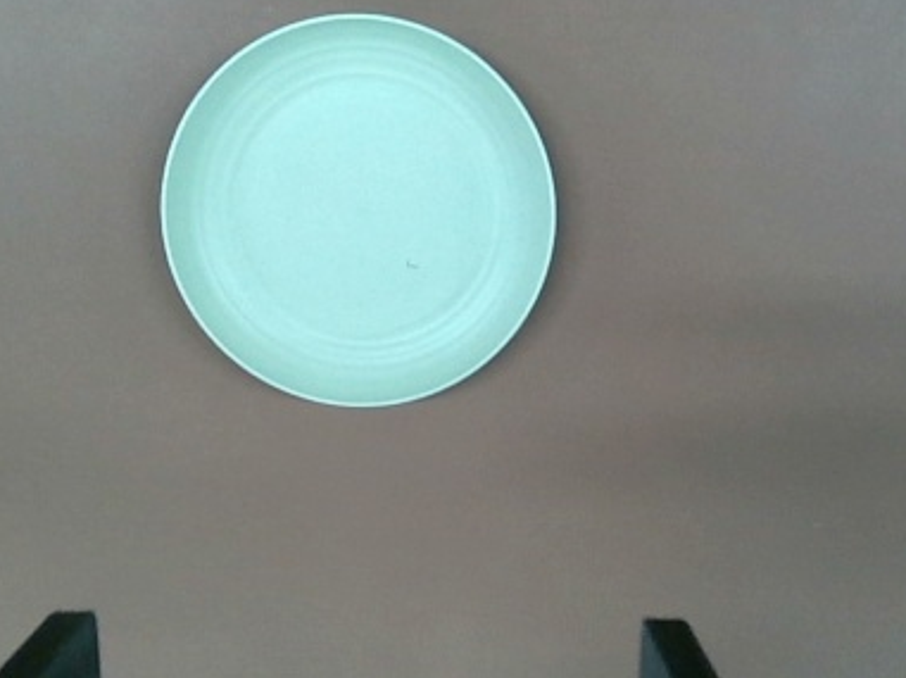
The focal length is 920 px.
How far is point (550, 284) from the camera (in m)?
0.560
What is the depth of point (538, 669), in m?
0.618
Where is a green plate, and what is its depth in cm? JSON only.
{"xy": [355, 205], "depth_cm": 54.6}
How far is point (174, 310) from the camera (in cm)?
56.6
